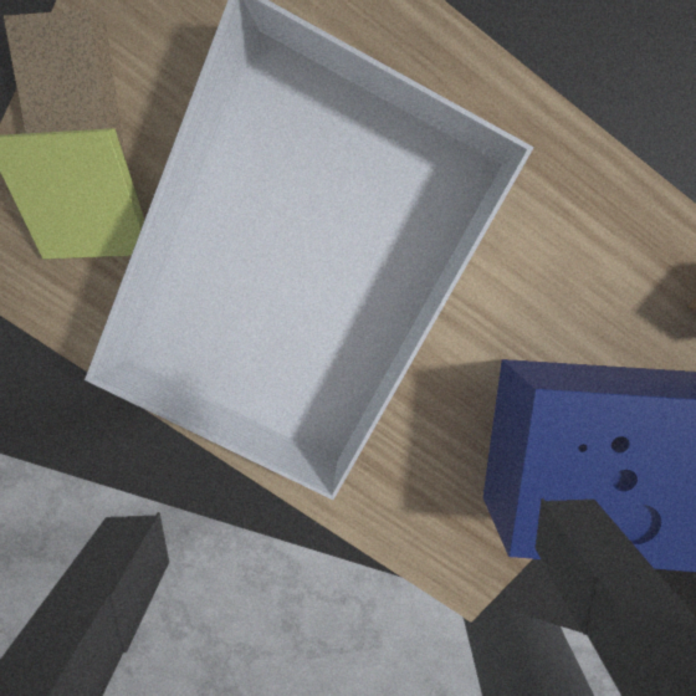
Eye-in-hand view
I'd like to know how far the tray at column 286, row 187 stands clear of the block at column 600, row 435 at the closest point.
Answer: 61 mm
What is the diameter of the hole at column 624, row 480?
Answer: 13 mm
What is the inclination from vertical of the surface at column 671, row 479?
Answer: 90°
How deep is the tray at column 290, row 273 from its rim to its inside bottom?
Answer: 45 mm
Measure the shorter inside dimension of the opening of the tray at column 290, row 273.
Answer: 161 mm
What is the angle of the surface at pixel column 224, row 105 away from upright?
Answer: 2°
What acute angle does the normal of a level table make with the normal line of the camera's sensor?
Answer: 14°
